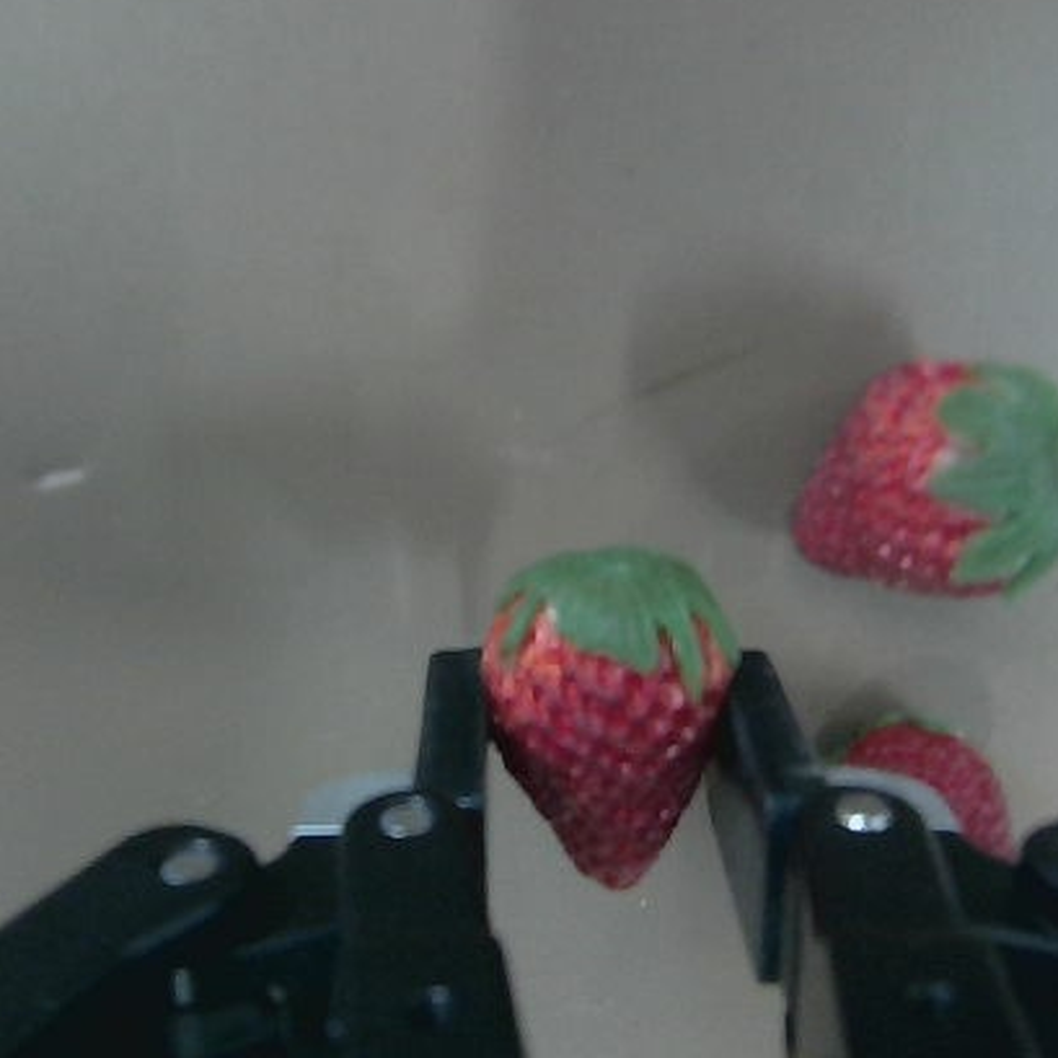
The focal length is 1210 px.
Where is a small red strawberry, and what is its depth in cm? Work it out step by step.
Position in the image: (611, 655)
Edge pixels: (554, 827), (645, 552)
Apparent span = √((645 − 554)² + (827 − 552)²) = 290 px
Real span ≈ 3.6 cm
Depth = focal length × real span ÷ apparent span = 1210 × 3.6 ÷ 290 = 15.0 cm
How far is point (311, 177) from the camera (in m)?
0.140
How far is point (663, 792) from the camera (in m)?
0.145
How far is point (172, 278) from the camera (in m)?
0.142
